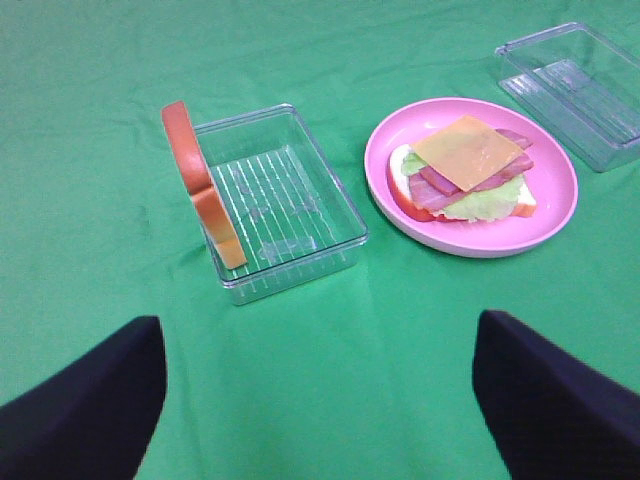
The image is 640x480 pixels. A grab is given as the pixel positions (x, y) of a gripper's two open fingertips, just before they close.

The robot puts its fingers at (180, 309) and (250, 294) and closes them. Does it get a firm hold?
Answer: No

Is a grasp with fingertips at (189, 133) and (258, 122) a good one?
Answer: No

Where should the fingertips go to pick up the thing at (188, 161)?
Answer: [[161, 181], [222, 165]]

